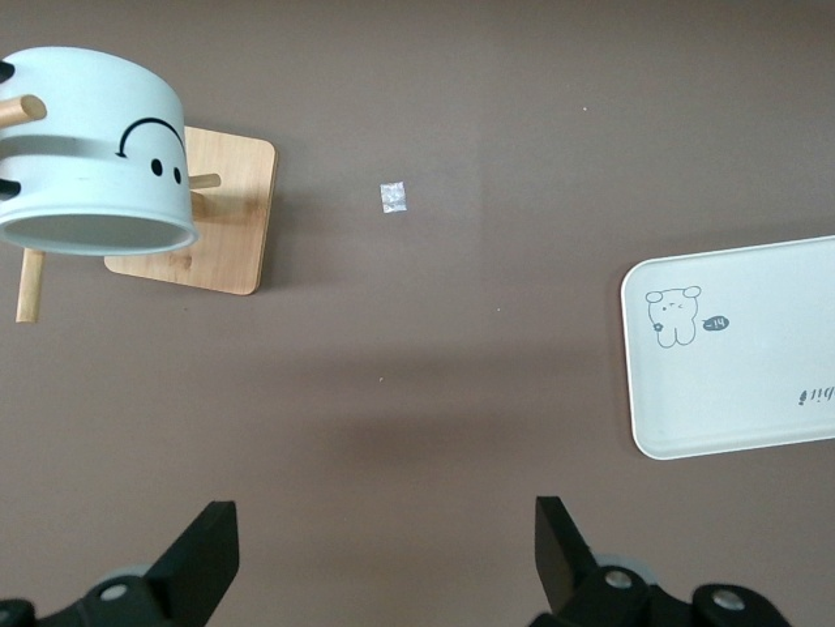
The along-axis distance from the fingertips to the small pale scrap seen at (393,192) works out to 0.378 metres.
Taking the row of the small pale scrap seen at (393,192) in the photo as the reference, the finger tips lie below it.
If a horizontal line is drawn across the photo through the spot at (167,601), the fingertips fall above it.
